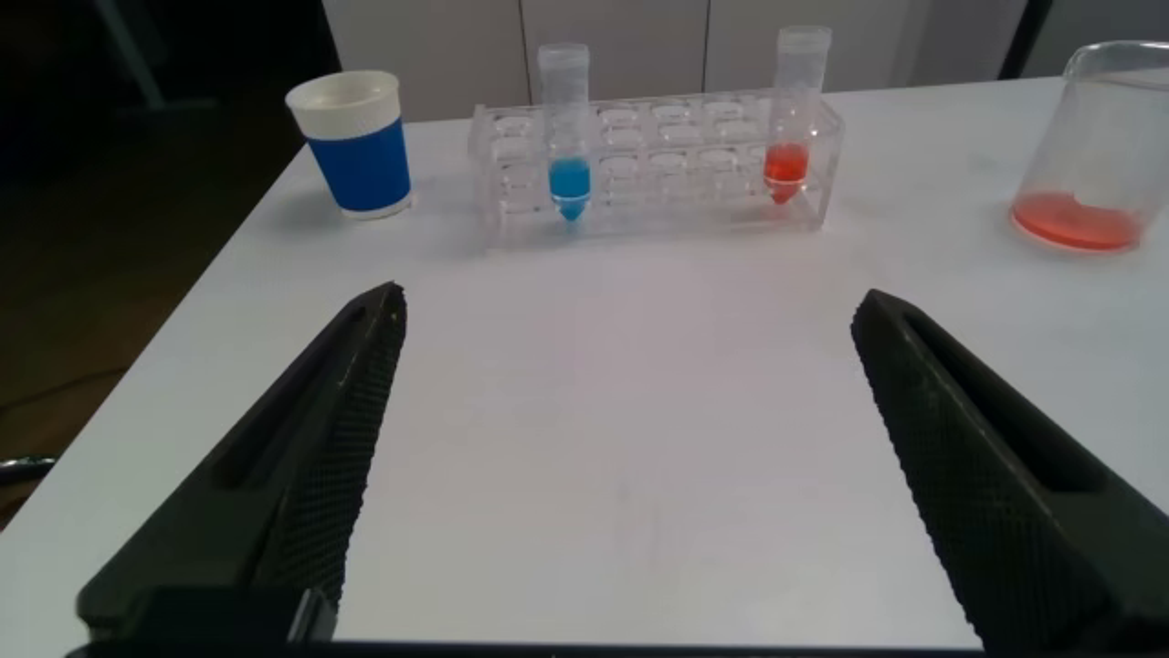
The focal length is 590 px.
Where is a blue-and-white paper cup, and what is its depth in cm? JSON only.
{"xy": [347, 108], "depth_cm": 39.4}
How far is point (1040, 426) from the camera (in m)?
0.080
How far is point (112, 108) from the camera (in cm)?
298.4
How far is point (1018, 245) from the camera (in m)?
0.381
